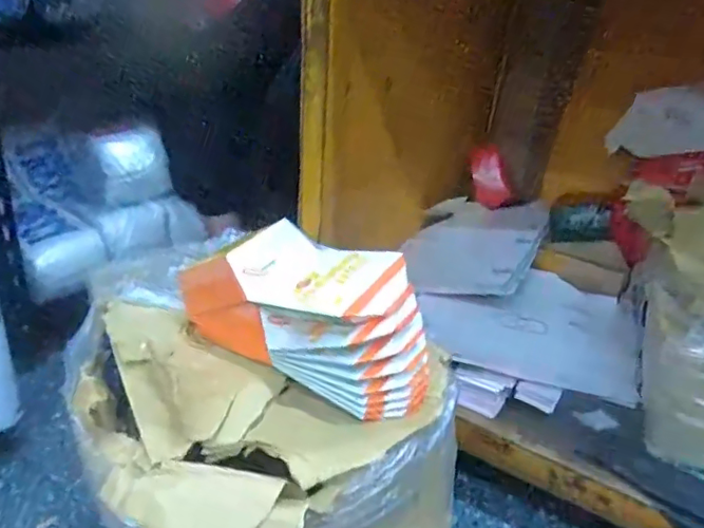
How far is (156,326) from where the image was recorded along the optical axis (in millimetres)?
591

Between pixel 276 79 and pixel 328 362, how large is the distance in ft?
2.898

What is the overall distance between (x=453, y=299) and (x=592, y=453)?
0.280 m

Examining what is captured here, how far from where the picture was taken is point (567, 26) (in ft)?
3.588

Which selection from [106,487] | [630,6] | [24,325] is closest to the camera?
[106,487]

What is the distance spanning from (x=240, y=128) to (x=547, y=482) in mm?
854

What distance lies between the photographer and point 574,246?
1.099m

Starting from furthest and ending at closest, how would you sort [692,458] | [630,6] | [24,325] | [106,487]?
[630,6] > [24,325] > [692,458] > [106,487]

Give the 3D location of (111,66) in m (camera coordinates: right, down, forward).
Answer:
(-0.438, -0.360, 1.077)

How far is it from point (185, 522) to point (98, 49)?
89.7 centimetres

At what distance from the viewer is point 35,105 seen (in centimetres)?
99.1

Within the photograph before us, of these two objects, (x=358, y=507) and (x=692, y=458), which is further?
(x=692, y=458)

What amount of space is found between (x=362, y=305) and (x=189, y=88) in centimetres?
85.1

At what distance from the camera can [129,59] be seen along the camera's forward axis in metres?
1.102

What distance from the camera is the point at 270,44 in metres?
1.225

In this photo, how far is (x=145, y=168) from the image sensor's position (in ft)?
3.649

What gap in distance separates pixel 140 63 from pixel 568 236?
85.3 centimetres

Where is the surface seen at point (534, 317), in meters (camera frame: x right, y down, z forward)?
(0.277, 0.081, 0.931)

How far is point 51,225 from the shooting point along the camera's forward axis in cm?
106.1

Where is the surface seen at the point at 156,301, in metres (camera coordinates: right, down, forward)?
(-0.207, 0.040, 0.628)

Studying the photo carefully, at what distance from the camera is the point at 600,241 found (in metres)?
1.084

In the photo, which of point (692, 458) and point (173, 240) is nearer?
point (692, 458)

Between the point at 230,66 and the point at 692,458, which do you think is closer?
the point at 692,458
